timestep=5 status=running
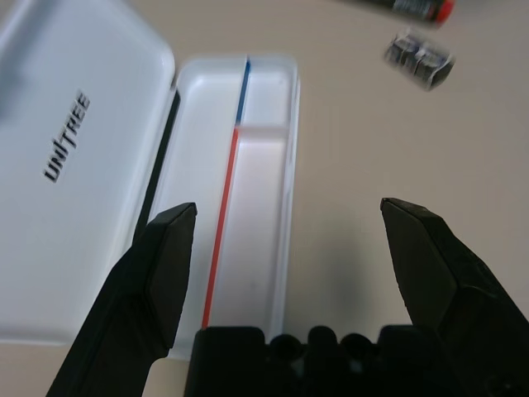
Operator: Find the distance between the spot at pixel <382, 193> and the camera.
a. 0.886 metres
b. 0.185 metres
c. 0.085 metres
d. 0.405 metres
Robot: b.
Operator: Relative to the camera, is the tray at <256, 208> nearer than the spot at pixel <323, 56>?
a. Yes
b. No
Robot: a.
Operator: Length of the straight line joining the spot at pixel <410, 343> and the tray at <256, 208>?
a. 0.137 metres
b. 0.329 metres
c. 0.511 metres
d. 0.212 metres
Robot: a.
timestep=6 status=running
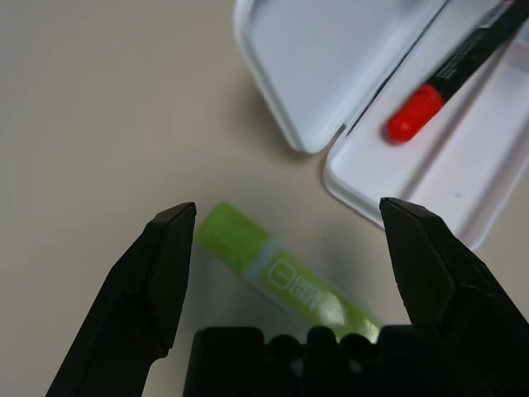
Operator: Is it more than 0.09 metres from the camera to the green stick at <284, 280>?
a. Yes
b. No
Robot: a.
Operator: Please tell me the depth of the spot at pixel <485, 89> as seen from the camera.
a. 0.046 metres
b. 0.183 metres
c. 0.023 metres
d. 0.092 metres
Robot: b.
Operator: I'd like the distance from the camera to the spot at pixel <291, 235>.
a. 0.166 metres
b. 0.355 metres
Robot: a.
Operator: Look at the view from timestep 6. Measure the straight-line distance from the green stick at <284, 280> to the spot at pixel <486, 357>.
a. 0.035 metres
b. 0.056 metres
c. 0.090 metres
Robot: c.
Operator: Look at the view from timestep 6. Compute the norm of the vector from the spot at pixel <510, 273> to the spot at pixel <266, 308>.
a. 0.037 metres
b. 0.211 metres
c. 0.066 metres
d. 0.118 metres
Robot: d.
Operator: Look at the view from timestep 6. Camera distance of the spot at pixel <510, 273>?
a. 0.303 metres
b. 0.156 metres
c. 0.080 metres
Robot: b.
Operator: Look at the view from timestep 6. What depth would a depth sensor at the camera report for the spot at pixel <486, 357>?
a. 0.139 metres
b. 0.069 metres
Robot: b.
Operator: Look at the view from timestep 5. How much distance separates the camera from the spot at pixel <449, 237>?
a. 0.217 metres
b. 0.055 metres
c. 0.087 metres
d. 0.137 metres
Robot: c.
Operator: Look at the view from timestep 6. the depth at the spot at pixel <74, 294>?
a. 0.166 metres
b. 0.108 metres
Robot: a.
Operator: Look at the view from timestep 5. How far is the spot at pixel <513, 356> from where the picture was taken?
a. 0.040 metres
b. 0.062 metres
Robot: b.
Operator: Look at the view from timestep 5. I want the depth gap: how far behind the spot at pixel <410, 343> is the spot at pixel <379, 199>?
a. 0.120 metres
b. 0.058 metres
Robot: a.
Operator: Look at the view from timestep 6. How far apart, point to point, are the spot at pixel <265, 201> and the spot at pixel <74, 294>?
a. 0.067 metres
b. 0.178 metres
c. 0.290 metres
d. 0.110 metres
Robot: d.
